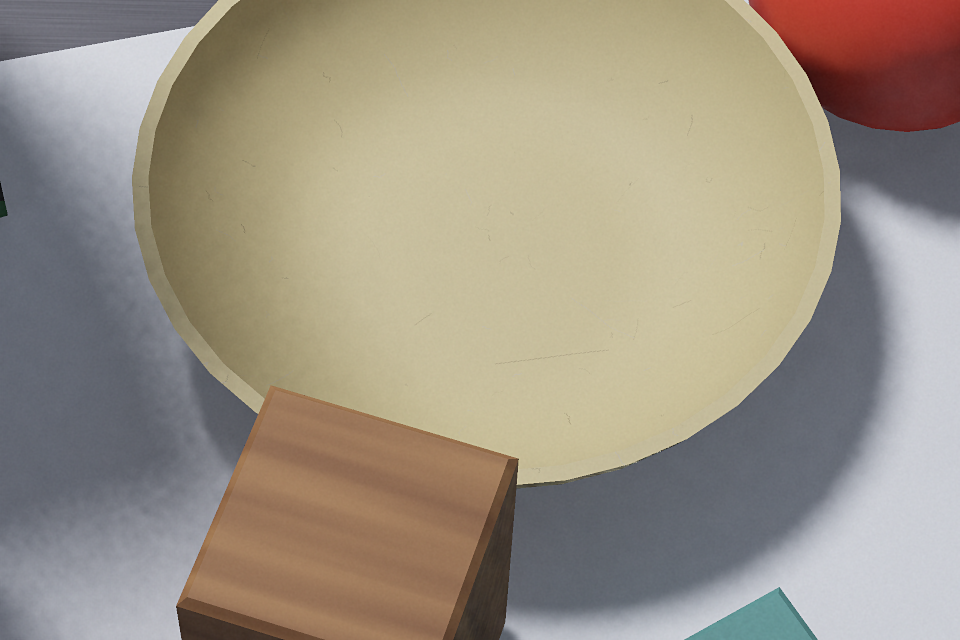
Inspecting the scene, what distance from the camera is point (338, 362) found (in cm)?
48.3

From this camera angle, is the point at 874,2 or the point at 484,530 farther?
the point at 874,2

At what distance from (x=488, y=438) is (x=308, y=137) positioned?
7.6 centimetres

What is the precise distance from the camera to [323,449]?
16.05 inches

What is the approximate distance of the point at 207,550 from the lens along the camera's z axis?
39.8 cm

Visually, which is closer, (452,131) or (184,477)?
(184,477)

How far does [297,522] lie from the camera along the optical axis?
0.40 meters

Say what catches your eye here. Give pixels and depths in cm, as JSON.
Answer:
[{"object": "bowl", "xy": [491, 214], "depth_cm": 50.3}]

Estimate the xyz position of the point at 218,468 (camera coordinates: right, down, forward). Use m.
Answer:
(-0.048, 0.027, 0.476)

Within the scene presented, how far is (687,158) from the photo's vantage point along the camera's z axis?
1.659 feet

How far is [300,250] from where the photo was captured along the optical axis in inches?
19.56

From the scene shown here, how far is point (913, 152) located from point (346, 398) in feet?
0.42

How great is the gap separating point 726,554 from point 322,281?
3.65 inches

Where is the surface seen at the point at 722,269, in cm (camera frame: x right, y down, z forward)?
(4.6, -1.0, 49.1)

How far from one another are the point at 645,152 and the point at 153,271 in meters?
0.10

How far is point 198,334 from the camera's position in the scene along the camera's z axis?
1.496 ft

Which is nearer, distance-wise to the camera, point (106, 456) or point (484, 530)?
point (484, 530)

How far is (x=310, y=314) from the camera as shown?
1.604 ft
